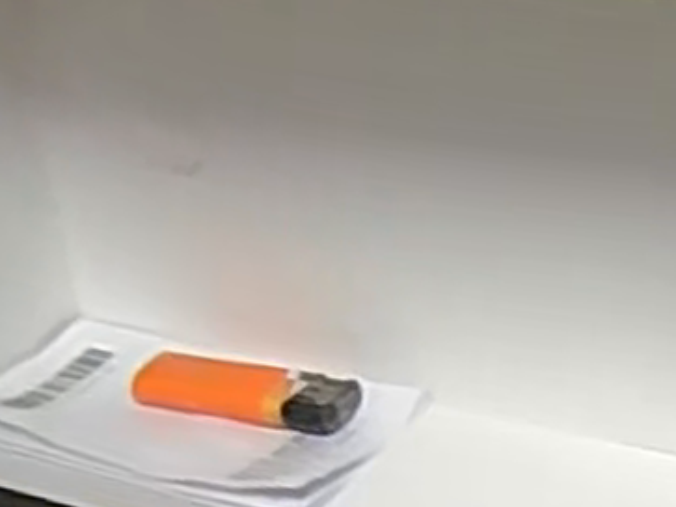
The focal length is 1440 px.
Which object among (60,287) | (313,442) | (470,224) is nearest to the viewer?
(313,442)

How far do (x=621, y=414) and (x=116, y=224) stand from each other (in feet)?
0.827

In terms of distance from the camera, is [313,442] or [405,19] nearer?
[313,442]

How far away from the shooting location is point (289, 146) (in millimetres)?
618

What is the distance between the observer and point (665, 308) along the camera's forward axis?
66.3cm

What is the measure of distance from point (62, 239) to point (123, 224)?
0.086 ft

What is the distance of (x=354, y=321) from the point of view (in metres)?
0.658

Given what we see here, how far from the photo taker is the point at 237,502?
463 millimetres

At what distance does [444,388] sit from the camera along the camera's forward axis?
2.214 ft

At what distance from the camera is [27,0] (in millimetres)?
531

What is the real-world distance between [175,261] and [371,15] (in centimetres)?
13.1

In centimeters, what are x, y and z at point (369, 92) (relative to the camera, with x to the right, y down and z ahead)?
(1.4, -6.9, 62.1)

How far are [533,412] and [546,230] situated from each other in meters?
0.088

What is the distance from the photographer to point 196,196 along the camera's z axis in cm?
60.8

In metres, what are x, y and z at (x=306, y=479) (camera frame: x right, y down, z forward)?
(-0.009, 0.071, 0.462)

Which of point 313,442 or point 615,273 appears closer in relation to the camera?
point 313,442

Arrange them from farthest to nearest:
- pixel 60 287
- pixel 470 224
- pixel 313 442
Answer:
pixel 470 224 > pixel 60 287 > pixel 313 442

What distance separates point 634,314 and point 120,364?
242 millimetres

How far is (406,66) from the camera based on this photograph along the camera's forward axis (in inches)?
24.43

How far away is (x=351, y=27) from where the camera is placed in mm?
606

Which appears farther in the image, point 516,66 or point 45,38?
point 516,66

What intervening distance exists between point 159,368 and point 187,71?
0.398 feet

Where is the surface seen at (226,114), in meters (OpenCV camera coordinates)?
(-0.045, -0.057, 0.601)
